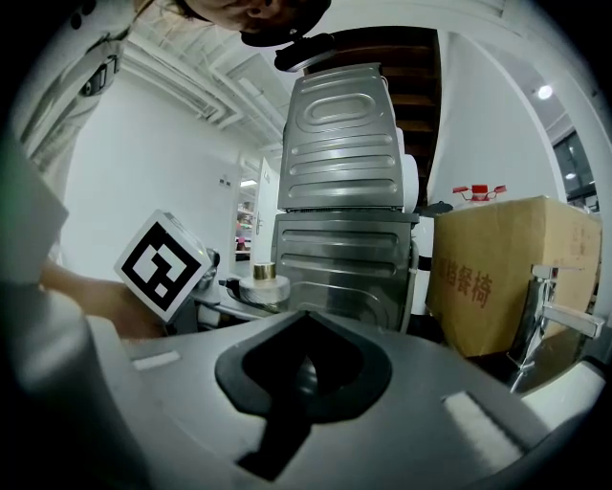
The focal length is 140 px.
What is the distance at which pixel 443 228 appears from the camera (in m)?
0.479

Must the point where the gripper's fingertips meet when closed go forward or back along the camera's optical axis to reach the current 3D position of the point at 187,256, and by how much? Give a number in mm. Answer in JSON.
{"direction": "back", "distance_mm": 20}

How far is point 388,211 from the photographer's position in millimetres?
418

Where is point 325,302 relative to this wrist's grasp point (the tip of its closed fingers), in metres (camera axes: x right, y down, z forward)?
(0.059, 0.154, 0.365)

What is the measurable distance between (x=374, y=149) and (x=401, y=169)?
0.376 feet

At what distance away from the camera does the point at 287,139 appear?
0.541m

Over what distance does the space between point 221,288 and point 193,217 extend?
1783mm

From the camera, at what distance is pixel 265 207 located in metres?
2.344

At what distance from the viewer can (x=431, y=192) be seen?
1487 mm

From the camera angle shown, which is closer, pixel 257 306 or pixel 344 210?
pixel 257 306

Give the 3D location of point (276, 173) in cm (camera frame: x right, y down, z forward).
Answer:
(-62.7, -128.2, 252.3)

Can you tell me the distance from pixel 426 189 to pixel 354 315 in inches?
75.01

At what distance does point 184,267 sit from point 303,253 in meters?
0.429

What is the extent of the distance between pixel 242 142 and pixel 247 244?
286.5cm

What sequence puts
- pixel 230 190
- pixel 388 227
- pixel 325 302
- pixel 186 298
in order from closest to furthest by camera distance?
pixel 186 298
pixel 388 227
pixel 325 302
pixel 230 190

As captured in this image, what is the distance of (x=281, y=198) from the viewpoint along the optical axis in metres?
0.542

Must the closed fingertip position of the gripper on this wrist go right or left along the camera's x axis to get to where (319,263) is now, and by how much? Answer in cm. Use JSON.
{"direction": "right", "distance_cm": 3.9}

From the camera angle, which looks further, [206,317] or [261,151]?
[261,151]

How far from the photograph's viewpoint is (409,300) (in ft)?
1.268

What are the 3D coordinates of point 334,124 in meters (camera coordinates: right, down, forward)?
(0.093, -0.458, 0.470)

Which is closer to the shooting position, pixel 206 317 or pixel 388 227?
pixel 206 317

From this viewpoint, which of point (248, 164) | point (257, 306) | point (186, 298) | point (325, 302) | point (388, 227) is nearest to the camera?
point (186, 298)

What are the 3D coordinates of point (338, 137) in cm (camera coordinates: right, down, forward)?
(10.6, -39.1, 46.6)

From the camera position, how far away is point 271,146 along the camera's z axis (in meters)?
2.049

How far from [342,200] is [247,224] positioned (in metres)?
4.073

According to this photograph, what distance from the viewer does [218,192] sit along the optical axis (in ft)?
5.348

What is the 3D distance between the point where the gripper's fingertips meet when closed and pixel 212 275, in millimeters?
94
